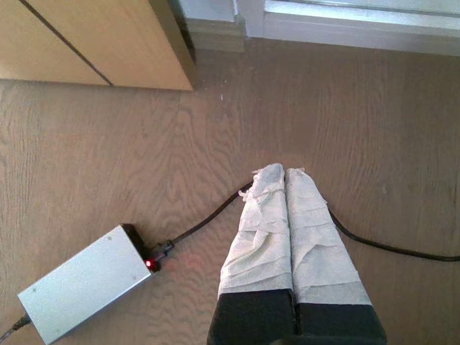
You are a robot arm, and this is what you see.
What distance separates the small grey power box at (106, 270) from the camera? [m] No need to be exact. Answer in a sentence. The distance between the lens and the small grey power box at (106, 270) is 0.56 metres.
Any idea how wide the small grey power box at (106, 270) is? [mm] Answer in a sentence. The small grey power box at (106, 270) has a width of 100 millimetres.
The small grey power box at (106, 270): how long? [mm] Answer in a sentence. The maximum extent of the small grey power box at (106, 270) is roughly 220 millimetres.
